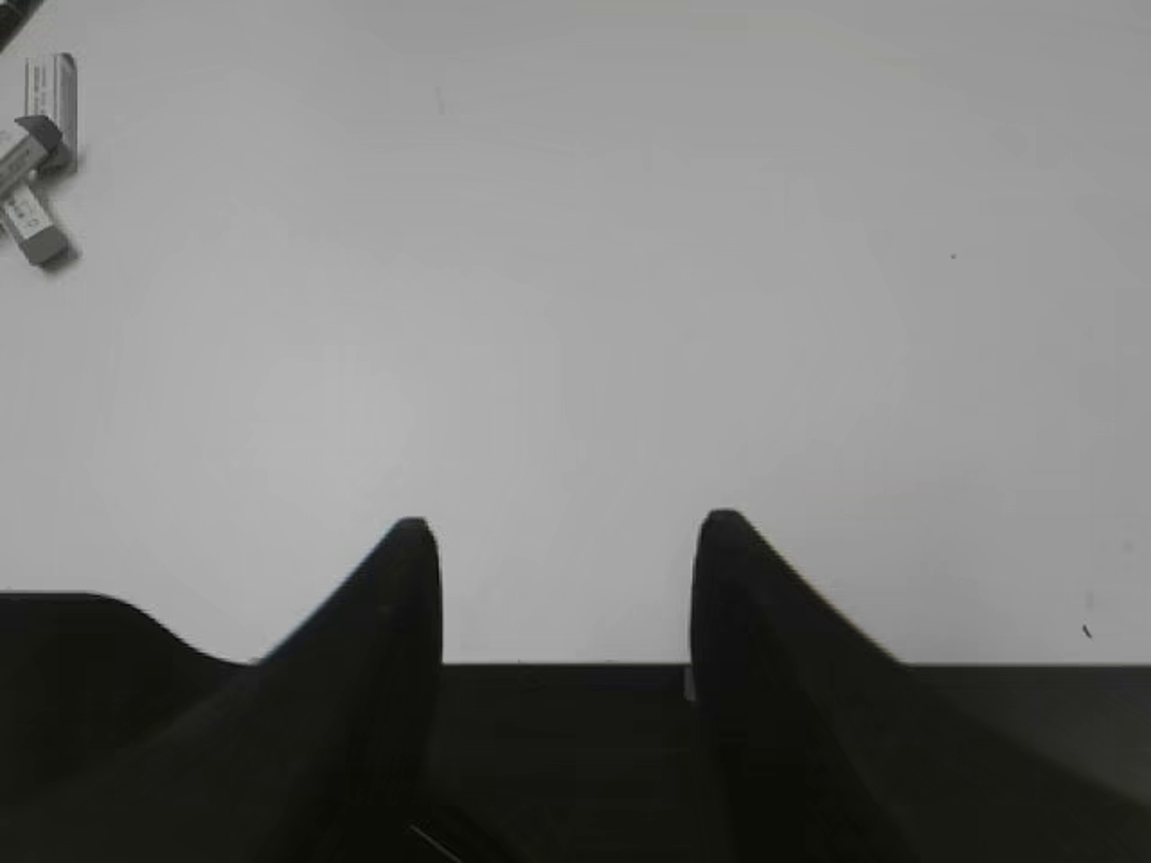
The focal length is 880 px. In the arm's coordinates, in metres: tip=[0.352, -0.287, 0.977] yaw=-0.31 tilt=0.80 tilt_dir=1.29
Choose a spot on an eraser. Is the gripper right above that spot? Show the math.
Eraser: at (49, 72)
Going straight down, the gripper lands at: (576, 682)
Gap right in the image ≈ -0.220 m
Gap up in the image ≈ 0.250 m
Image right, in the arm's axes = (cos(yaw), sin(yaw)) = (cos(-0.31), sin(-0.31)) = (0.952, -0.305)
Image up, in the arm's axes = (-sin(yaw), cos(yaw)) = (0.305, 0.952)
Move = gap right × image right + gap up × image up = -0.220 × (0.952, -0.305) + 0.250 × (0.305, 0.952) = (-0.133, 0.305) m
New position = tip + move = (0.352, -0.287) + (-0.133, 0.305) = (0.219, 0.018) m
Length of the move = √((-0.133)² + 0.305²) = 0.333 m
Lined up (within 0.02 m)? 0.333 ≥ 0.02, so no
